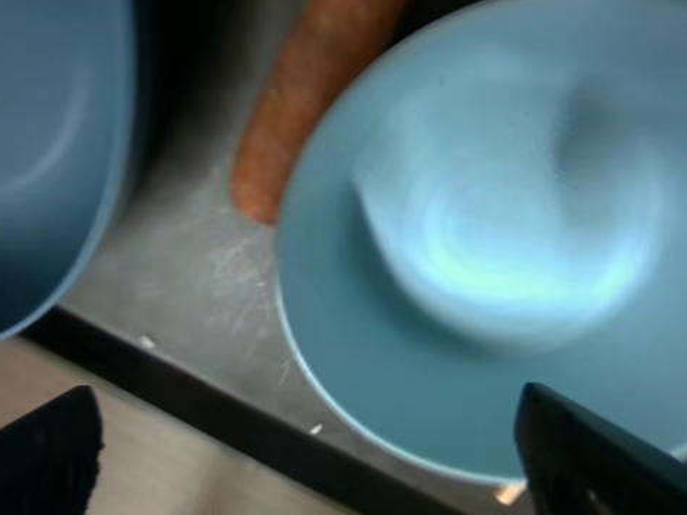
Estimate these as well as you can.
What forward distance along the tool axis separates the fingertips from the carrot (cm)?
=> About 6.2 cm.
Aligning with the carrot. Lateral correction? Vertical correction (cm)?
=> 1.1 cm right, 7.3 cm up.
